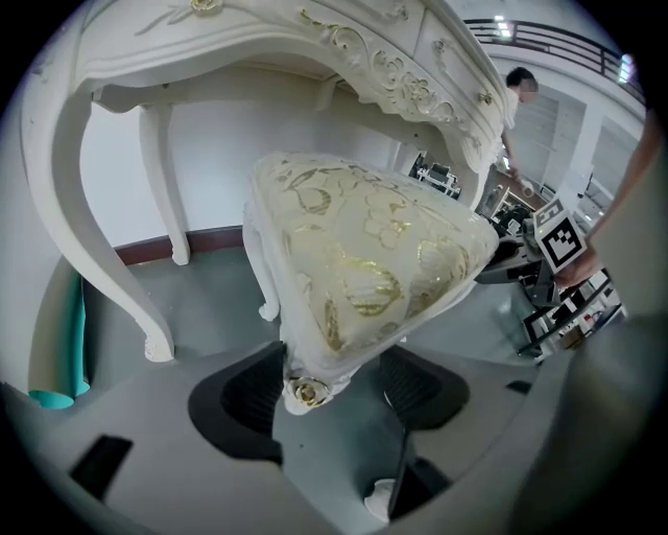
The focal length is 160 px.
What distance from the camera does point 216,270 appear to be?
1.819 ft

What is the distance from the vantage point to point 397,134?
1.505ft

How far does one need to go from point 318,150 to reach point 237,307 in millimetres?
630

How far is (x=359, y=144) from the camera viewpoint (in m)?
0.540

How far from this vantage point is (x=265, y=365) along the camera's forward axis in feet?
0.221

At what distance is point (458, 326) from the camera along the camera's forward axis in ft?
1.894

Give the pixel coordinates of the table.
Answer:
(312, 43)

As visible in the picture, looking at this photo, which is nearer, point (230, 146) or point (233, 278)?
point (230, 146)

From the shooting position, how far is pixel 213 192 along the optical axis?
470 millimetres

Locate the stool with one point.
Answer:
(365,261)

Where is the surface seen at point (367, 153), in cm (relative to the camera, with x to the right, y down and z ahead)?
(15.2, -49.6, 58.0)

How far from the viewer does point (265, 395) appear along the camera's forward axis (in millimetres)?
66

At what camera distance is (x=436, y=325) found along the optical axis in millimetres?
564

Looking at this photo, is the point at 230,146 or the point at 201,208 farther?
the point at 201,208

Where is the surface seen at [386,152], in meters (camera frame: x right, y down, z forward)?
(0.245, -0.529, 0.599)

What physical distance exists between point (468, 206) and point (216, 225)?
947 mm

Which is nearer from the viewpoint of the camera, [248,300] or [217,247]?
[248,300]

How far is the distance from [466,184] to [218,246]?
99.8cm

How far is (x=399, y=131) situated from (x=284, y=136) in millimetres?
413
